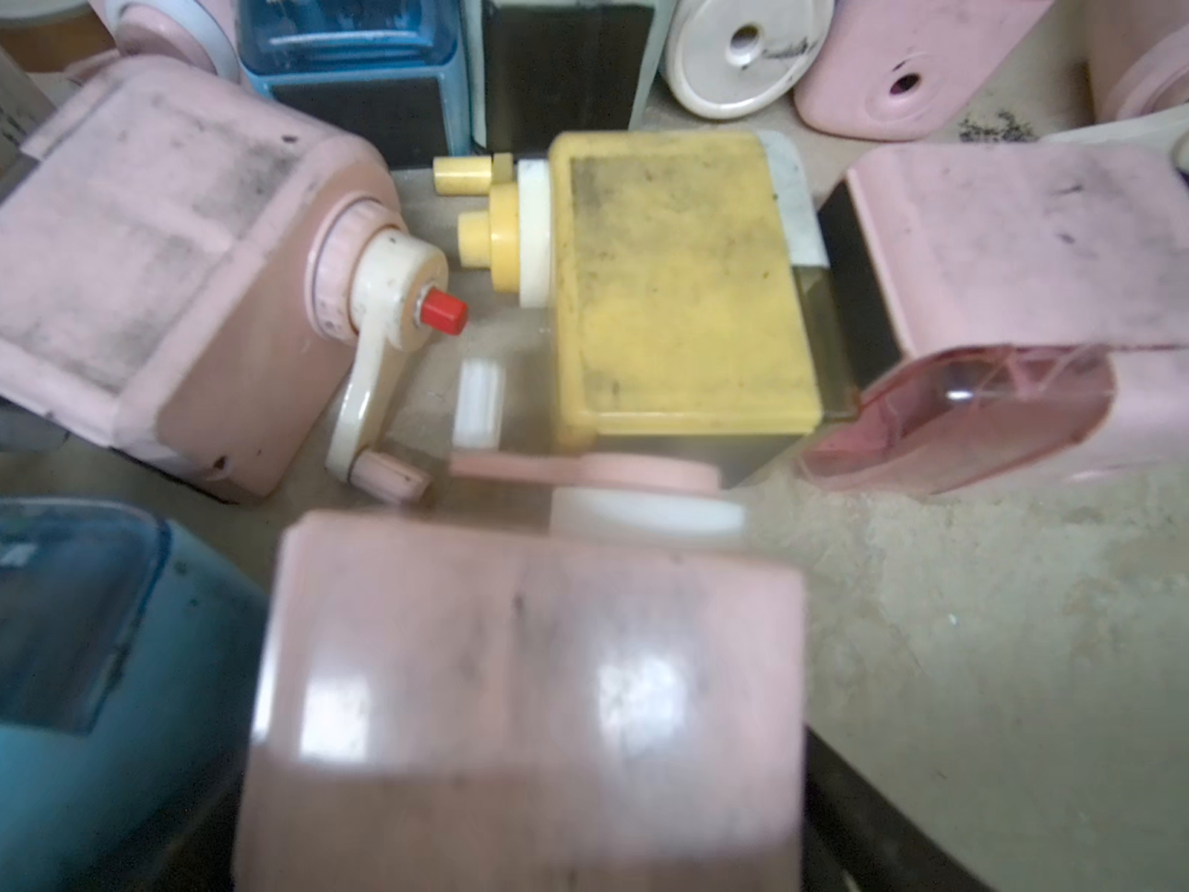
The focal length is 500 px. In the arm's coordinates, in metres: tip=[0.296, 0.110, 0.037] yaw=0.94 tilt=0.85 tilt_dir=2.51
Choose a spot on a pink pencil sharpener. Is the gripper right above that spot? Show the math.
Pink pencil sharpener: at (192, 264)
Going straight down, the gripper lands at: (525, 716)
Gap right in the picture ≈ -0.064 m
Gap up in the picture ≈ 0.074 m
Picture right, in the arm's axes = (cos(yaw), sin(yaw)) = (cos(0.94), sin(0.94)) = (0.590, 0.808)
Picture up, in the arm's axes = (-sin(yaw), cos(yaw)) = (-0.808, 0.590)
Move = gap right × picture right + gap up × picture up = -0.064 × (0.590, 0.808) + 0.074 × (-0.808, 0.590) = (-0.098, -0.008) m
Target = tip + move = (0.296, 0.110) + (-0.098, -0.008) = (0.198, 0.102) m
Length of the move = √((-0.098)² + (-0.008)²) = 0.098 m
Lined up (within 0.02 m)? 0.098 ≥ 0.02, so no
